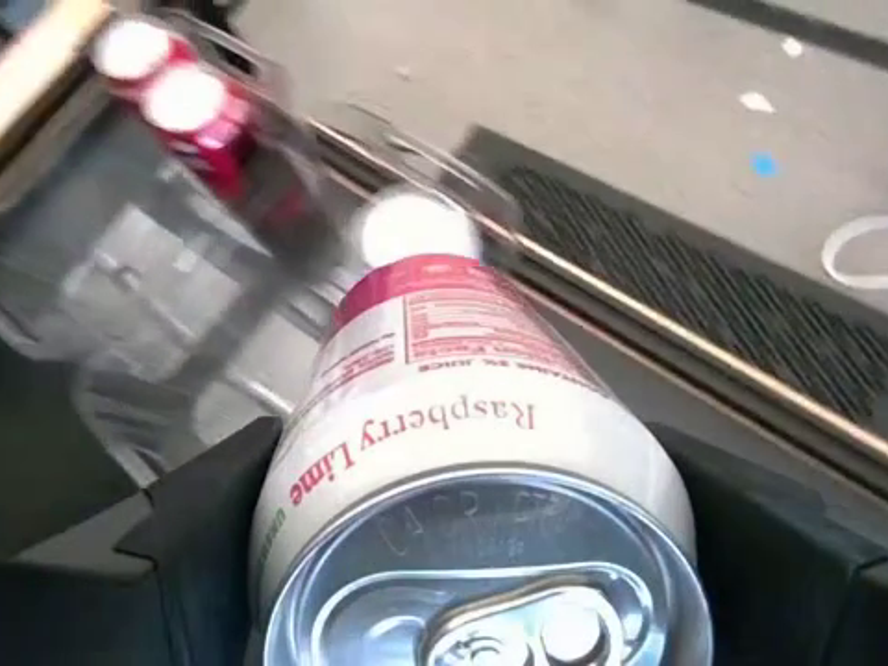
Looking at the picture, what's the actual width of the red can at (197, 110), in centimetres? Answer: 7.5 centimetres.
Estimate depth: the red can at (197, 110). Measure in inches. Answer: 14.7 inches.
